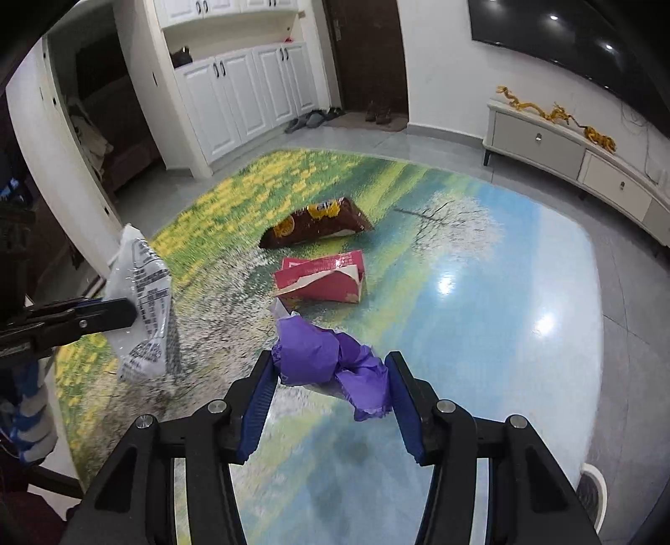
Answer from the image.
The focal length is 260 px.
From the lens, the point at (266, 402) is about 9.5 cm away.
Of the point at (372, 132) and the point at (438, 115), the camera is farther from the point at (372, 132).
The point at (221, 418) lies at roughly 6.9 cm from the camera.
